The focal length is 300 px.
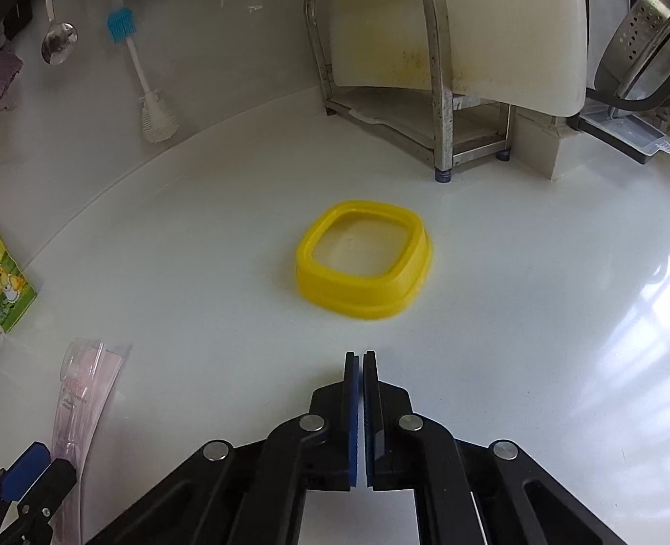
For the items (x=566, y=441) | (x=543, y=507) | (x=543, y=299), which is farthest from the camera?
(x=543, y=299)

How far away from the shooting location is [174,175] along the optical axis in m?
0.316

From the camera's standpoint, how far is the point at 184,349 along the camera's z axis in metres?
0.156

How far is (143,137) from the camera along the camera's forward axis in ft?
0.913

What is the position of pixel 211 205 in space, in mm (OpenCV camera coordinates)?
(-112, -62, 254)

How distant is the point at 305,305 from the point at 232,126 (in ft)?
0.895

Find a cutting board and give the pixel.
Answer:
(454, 24)

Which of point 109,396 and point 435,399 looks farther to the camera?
point 109,396

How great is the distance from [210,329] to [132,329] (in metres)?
0.076

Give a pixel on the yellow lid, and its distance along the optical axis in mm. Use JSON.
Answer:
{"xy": [363, 259], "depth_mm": 171}

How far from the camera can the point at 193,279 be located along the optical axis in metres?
0.194

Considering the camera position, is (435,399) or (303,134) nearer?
(435,399)

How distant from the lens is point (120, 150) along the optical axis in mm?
271

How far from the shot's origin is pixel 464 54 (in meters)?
0.126

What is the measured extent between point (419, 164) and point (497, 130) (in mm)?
76

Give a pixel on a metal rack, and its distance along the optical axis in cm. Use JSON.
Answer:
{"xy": [436, 93], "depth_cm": 15.6}

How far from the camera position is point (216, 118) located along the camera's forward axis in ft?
1.005

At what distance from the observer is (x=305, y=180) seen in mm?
242

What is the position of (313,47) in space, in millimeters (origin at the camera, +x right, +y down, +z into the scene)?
(-30, -261, 277)

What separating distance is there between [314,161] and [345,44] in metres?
0.132
